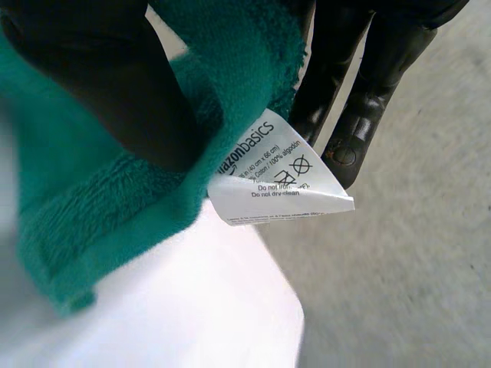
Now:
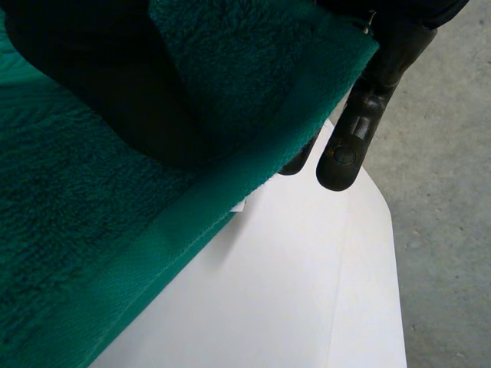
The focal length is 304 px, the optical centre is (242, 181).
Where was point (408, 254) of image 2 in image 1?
[323, 353]
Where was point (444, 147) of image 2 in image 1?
[343, 278]
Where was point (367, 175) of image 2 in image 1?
[292, 291]
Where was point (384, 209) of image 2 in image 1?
[301, 320]
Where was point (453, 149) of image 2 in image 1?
[348, 280]
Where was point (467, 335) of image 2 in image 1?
out of view
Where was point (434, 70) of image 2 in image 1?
[334, 228]
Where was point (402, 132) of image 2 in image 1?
[316, 264]
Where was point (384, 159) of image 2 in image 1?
[305, 281]
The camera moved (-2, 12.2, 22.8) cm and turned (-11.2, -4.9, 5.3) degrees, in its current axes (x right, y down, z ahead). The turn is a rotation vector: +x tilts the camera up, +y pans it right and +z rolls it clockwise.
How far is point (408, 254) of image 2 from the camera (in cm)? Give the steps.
In image 1: (323, 353)
Lens distortion: small
Without the rotation = (323, 353) rotated by (11.2, 4.9, -5.3) degrees = (356, 276)
Shift in x = 356 - 408 = -52 px
Pixels from centre = 356 - 242 = 114 px
Depth = (focal length · move right - pixels from centre · move ahead) / shift = (304 · (-2) - 114 · 22.8) / (-52) = (-608 - 2599.2) / (-52) = -3207.2 / (-52) = 61.7 cm
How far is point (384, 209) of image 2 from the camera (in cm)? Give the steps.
In image 1: (301, 320)
Lens distortion: small
Without the rotation = (301, 320) rotated by (11.2, 4.9, -5.3) degrees = (333, 249)
Shift in x = 333 - 384 = -51 px
Pixels from centre = 333 - 242 = 91 px
Depth = (focal length · move right - pixels from centre · move ahead) / shift = (304 · (-2) - 91 · 22.8) / (-51) = (-608 - 2074.8) / (-51) = -2682.8 / (-51) = 52.6 cm
